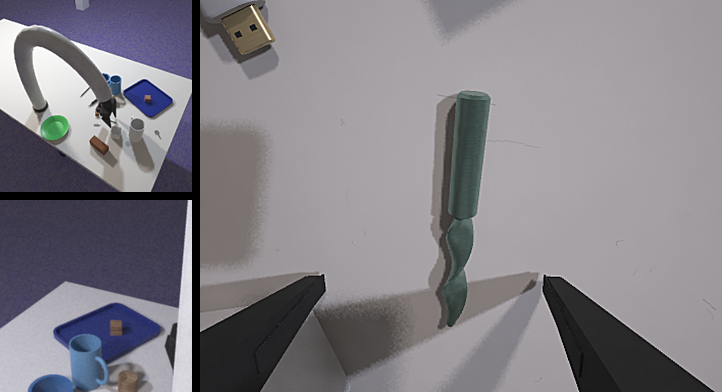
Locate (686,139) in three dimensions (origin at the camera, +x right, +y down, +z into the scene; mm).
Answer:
(56, -14, 82)

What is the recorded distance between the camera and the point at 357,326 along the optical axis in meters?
0.11

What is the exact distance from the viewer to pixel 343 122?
0.265 feet

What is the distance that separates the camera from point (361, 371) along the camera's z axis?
0.400 ft

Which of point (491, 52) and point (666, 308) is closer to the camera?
point (491, 52)

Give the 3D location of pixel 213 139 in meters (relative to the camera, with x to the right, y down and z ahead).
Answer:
(-0.062, -0.014, 0.083)

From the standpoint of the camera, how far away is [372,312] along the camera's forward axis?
10.9cm

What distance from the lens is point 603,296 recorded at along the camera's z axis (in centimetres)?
10.5

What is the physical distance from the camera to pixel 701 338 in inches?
4.48

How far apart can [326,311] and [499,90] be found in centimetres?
8.8

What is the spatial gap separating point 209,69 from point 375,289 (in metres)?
0.07

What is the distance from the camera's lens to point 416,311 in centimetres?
10.8

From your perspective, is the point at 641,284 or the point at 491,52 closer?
the point at 491,52

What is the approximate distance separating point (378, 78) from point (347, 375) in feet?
0.35

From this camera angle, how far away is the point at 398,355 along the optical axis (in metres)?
0.12

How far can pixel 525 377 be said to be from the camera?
0.12 metres

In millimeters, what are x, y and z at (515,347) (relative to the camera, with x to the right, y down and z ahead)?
(19, 53, 116)

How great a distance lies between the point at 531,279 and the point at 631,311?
0.120 ft

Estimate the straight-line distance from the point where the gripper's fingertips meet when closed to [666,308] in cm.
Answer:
7.7

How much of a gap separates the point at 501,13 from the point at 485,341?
0.10 metres

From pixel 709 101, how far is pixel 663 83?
1.3 centimetres

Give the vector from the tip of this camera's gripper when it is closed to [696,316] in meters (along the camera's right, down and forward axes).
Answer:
(0.087, 0.014, 0.012)
